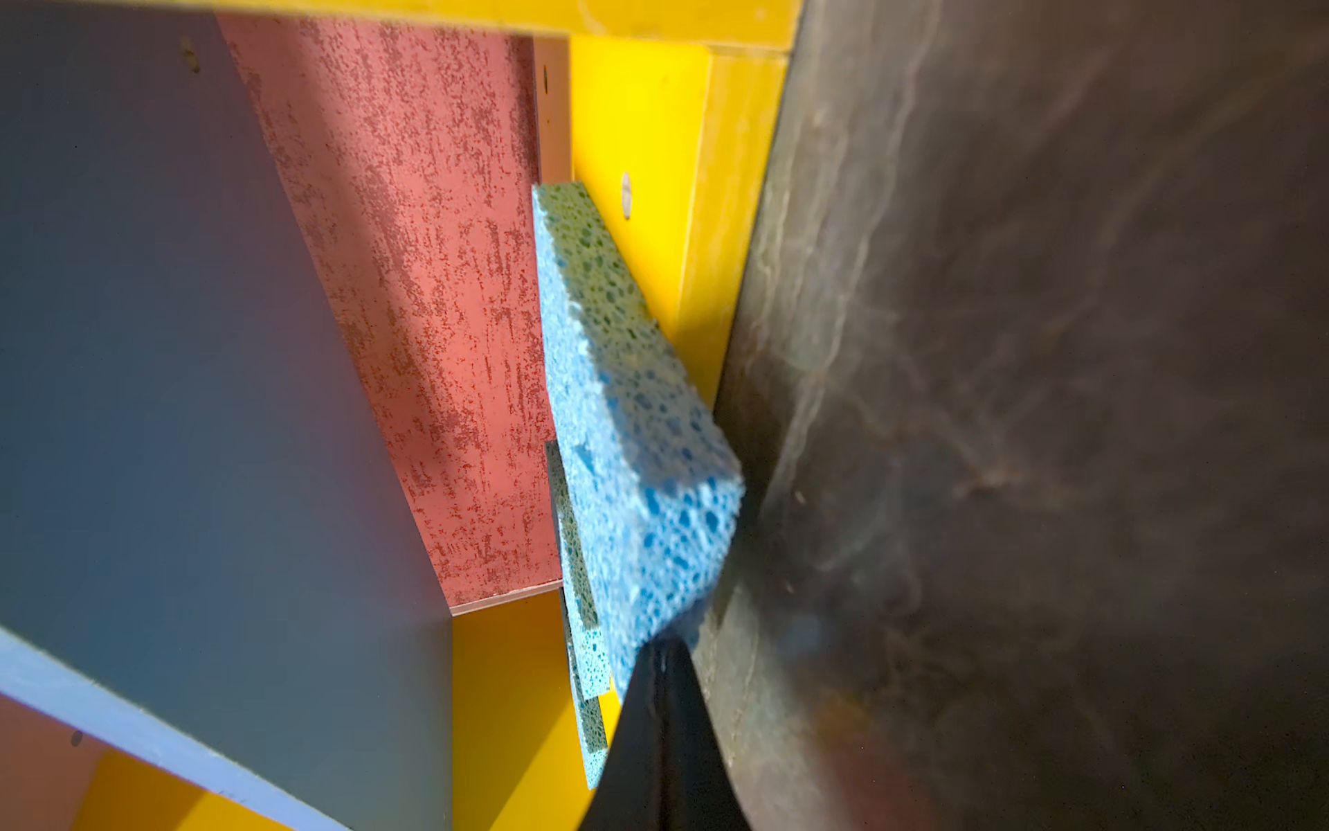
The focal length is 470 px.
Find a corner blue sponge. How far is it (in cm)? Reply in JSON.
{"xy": [653, 474], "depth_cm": 6.8}
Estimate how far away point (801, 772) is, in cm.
8.9
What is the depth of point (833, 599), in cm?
7.2
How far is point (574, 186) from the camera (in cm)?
13.9
